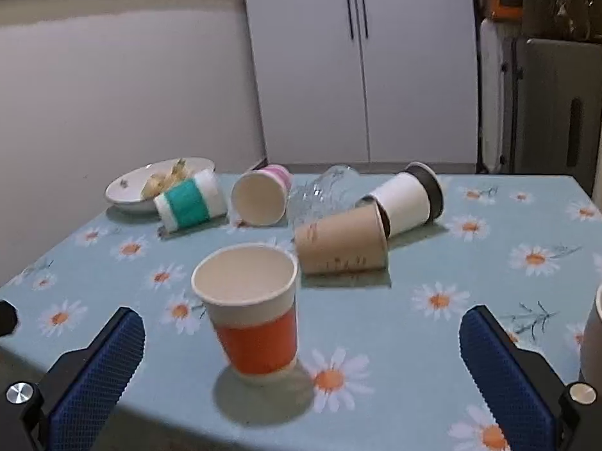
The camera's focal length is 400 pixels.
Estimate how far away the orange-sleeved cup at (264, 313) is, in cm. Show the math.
Real span ~ 10.5 cm
Edges: (230, 246), (292, 369)
Span in pixels = sqrt((292 - 230)**2 + (369 - 246)**2) = 138 px
Distance from the camera = focal length * real span / span in pixels = 400 * 10.5 / 138 = 30.4 cm
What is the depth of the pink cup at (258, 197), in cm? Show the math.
Real span ~ 8.4 cm
Edges: (252, 225), (267, 166)
Span in pixels = sqrt((267 - 252)**2 + (225 - 166)**2) = 61 px
Distance from the camera = focal length * real span / span in pixels = 400 * 8.4 / 61 = 55.1 cm
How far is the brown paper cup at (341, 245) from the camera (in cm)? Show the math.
Real span ~ 5.8 cm
Edges: (334, 215), (348, 271)
Span in pixels = sqrt((348 - 334)**2 + (271 - 215)**2) = 58 px
Distance from the camera = focal length * real span / span in pixels = 400 * 5.8 / 58 = 40.0 cm
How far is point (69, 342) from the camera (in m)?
0.336
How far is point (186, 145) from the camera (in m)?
1.346
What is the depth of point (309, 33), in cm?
163.2
